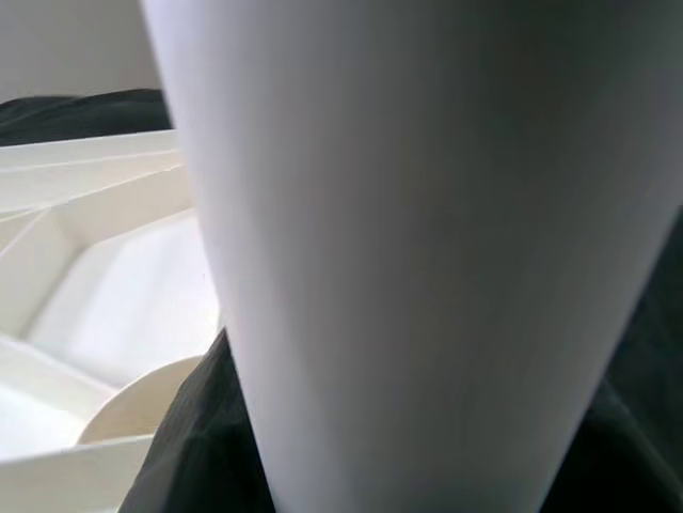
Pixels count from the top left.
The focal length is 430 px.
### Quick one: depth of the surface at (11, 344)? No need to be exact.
18 cm

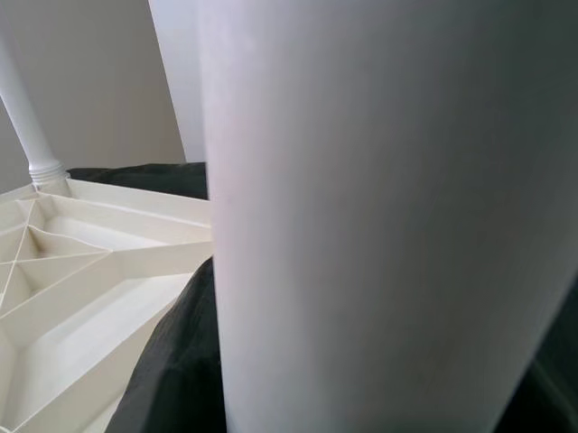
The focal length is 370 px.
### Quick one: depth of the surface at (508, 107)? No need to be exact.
4 cm

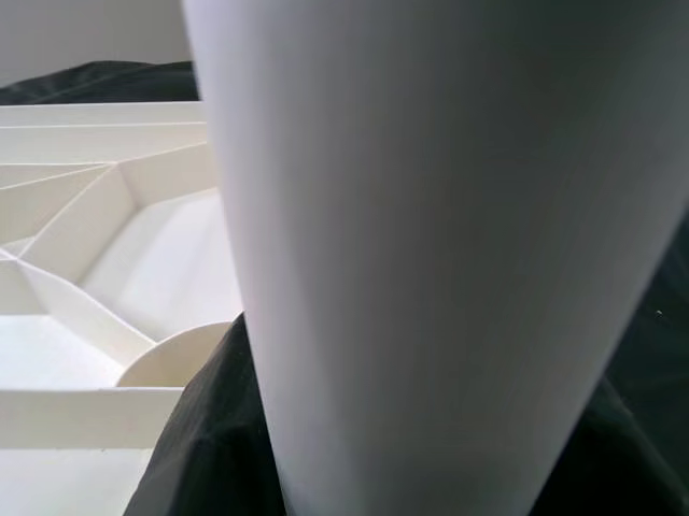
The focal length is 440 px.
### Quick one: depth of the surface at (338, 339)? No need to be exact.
5 cm

